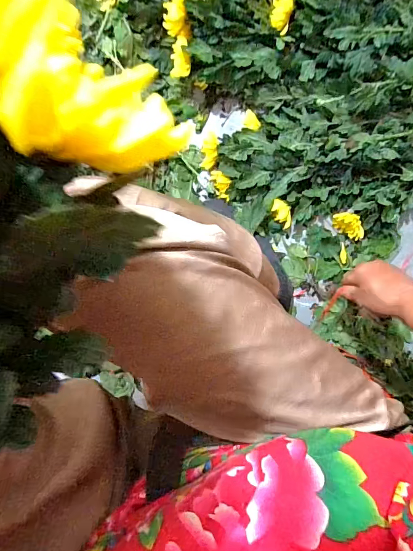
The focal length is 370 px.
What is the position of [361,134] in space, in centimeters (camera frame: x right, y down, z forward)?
(29.6, -26.8, 68.6)

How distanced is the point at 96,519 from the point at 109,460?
4.6cm

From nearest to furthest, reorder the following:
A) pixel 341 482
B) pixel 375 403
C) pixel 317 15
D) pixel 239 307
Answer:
pixel 341 482 < pixel 239 307 < pixel 375 403 < pixel 317 15

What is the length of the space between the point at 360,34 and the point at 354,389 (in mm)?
625

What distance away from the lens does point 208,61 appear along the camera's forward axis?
2.079ft

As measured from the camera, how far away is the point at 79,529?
30.3 cm

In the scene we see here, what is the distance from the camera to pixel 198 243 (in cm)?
29.0

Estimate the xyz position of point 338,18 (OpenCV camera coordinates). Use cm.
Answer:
(22.7, -43.8, 61.6)

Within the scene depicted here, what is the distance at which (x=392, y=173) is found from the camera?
676 mm

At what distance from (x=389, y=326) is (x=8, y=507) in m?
0.67

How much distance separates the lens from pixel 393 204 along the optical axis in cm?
66.2

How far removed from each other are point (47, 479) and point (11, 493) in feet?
0.10

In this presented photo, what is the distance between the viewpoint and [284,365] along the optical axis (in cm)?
29.5

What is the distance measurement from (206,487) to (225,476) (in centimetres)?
1.4

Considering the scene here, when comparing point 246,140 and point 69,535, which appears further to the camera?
point 246,140

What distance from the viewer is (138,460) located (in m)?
0.37

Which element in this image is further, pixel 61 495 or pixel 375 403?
pixel 375 403

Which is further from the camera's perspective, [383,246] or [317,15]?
[383,246]

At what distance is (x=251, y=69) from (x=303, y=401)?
58.5 centimetres

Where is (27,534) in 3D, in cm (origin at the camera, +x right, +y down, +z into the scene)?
(-12.9, 18.7, 27.1)

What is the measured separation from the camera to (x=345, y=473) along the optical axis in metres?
0.22

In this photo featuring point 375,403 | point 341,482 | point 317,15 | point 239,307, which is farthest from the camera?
point 317,15

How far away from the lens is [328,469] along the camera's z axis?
219 millimetres
